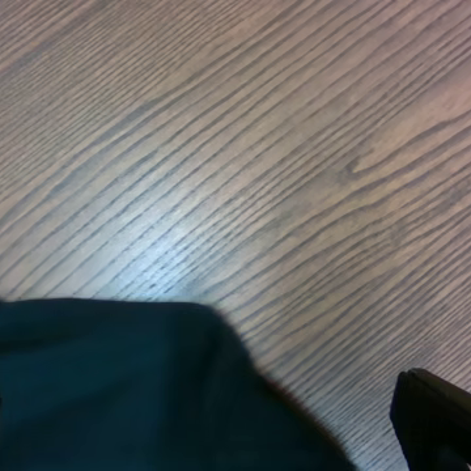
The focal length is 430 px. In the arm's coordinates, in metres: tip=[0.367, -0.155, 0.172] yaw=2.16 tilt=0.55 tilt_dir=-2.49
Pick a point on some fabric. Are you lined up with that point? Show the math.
Fabric: pixel (136, 393)
Where the gripper would land: (206, 321)
Offset right in the image ~ -0.042 m
Offset up in the image ~ -0.044 m
Image right, in the arm's axes = (cos(yaw), sin(yaw)) = (cos(2.16), sin(2.16)) = (-0.556, 0.831)
Image up, in the arm's axes = (-sin(yaw), cos(yaw)) = (-0.831, -0.556)
Move = offset right * image right + offset up * image up = -0.042 * (-0.556, 0.831) + (-0.044) * (-0.831, -0.556) = (0.060, -0.010) m
New position = tip + move = (0.367, -0.155) + (0.060, -0.010) = (0.427, -0.165) m
Distance to move = sqrt(0.060**2 + (-0.010)**2) = 0.061 m
Lined up (within 0.02 m)? 0.061 >= 0.02, so no
